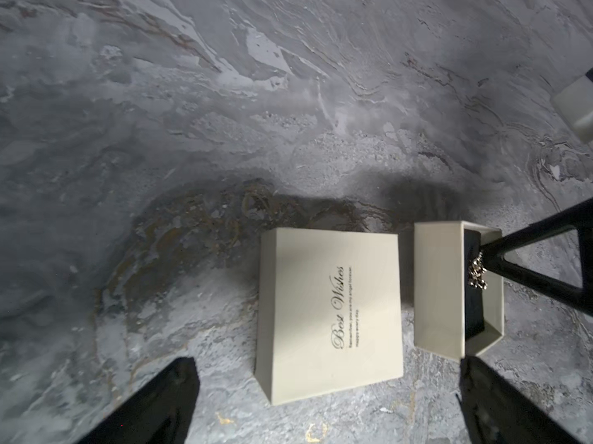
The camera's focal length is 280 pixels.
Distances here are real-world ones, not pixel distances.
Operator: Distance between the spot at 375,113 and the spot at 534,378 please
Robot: Approximately 28.1 cm
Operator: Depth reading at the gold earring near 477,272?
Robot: Approximately 20.2 cm
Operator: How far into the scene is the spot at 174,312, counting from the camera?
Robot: Approximately 15.7 cm
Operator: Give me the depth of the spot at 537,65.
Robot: Approximately 32.9 cm
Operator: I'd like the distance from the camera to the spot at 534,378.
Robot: Approximately 24.5 cm
